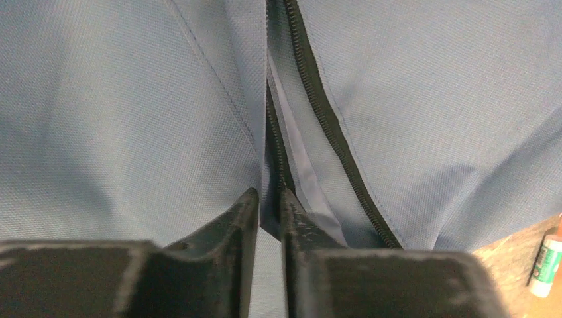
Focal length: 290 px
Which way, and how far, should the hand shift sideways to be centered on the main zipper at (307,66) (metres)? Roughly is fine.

right 0.02 metres

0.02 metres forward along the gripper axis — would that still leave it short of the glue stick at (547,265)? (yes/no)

yes

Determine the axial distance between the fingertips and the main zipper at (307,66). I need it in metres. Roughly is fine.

0.04 metres

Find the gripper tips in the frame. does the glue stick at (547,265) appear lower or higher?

lower

